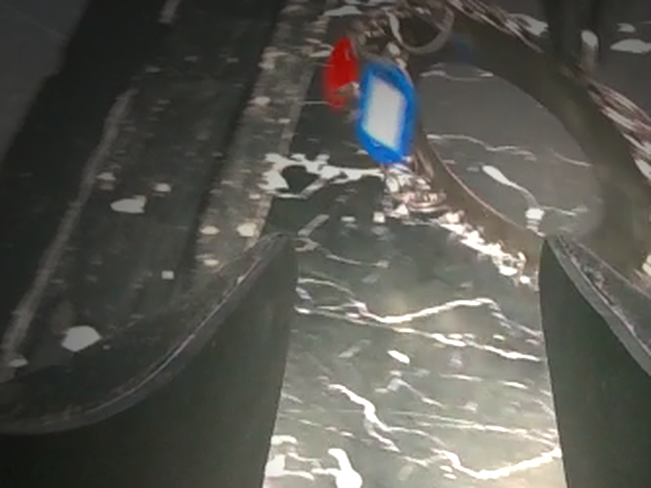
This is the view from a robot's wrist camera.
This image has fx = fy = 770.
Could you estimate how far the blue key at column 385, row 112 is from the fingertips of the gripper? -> Roughly 0.14 m.
